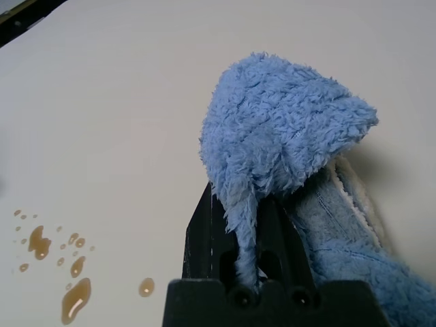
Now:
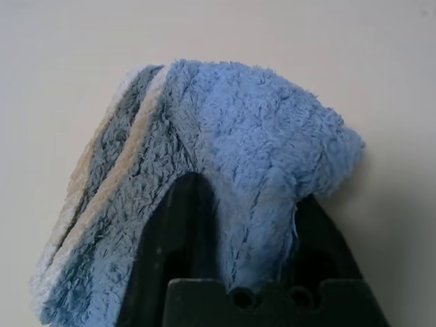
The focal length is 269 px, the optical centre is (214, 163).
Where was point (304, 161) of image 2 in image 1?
moved
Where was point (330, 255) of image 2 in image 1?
on the gripper
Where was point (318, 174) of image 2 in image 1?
moved
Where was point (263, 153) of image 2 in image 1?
moved
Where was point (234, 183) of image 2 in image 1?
moved
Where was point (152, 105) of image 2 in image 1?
moved
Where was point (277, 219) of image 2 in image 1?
moved
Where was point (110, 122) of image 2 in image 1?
moved
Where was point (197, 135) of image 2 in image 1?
moved
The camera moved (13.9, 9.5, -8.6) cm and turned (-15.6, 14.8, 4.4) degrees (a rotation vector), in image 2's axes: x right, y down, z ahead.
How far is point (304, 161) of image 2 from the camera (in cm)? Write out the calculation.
Same point in image 1: it moved, so can't triangulate
Depth: about 8.7 cm
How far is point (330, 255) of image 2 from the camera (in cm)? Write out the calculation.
Same point in image 1: it moves with the camera, so can't triangulate
Depth: about 7.1 cm
